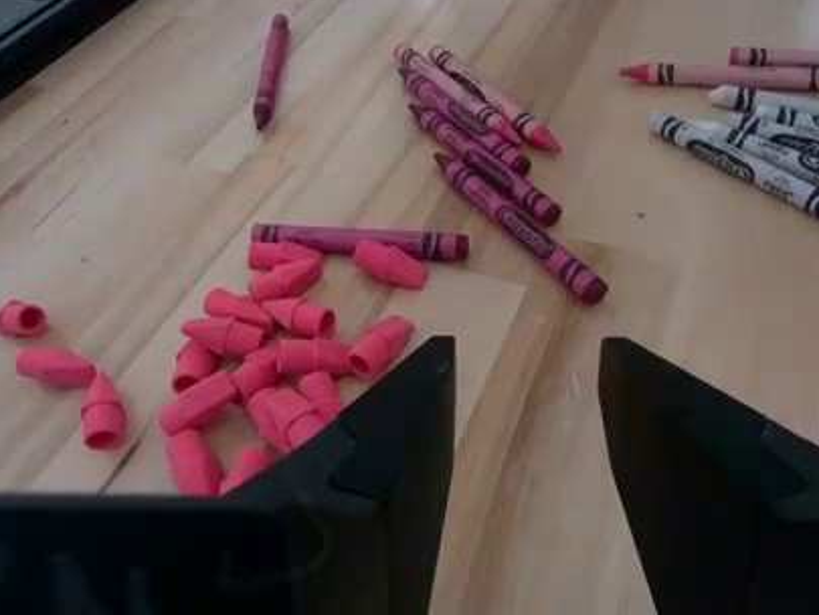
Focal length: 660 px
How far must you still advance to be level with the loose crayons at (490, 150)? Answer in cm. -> 15.5 centimetres.
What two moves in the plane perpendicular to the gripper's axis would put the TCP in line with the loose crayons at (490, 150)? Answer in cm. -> Left by 0.4 centimetres; up by 0.7 centimetres.
